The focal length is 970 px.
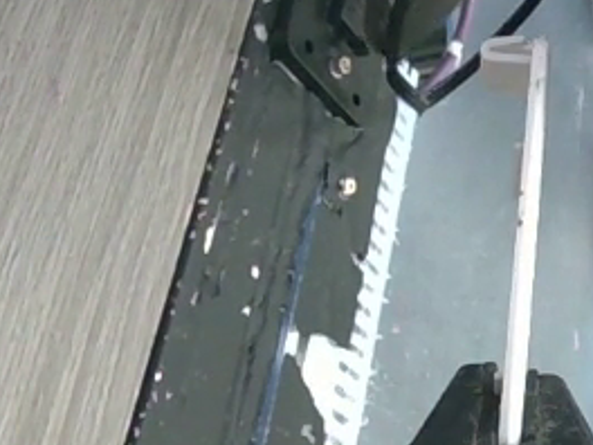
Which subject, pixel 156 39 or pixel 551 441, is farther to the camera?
pixel 156 39

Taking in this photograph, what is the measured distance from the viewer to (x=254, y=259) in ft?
1.321

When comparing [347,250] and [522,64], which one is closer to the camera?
[522,64]

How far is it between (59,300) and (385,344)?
0.191 metres

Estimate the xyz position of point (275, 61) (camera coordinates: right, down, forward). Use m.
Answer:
(-0.007, -0.068, 0.428)

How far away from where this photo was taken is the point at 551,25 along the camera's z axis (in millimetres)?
716

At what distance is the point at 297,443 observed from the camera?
407 millimetres

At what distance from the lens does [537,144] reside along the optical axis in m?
0.136

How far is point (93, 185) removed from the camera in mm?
341

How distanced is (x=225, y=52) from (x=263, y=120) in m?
0.032

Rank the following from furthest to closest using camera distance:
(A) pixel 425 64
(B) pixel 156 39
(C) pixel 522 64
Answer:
1. (A) pixel 425 64
2. (B) pixel 156 39
3. (C) pixel 522 64

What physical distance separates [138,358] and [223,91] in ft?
0.373

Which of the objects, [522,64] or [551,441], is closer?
[551,441]

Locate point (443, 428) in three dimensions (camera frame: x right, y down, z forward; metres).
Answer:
(0.017, 0.023, 0.107)

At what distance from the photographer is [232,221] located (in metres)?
0.394

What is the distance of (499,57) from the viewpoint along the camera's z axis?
133 millimetres

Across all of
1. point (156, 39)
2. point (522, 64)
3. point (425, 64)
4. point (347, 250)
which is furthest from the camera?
point (425, 64)

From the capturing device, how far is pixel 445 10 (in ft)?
0.462

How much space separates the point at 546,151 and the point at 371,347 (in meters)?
0.285

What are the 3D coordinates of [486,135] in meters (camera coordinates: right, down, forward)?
(0.119, -0.054, 0.597)

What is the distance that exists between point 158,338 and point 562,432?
26.7 cm

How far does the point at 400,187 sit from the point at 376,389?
0.106m

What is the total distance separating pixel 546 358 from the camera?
64.0 centimetres
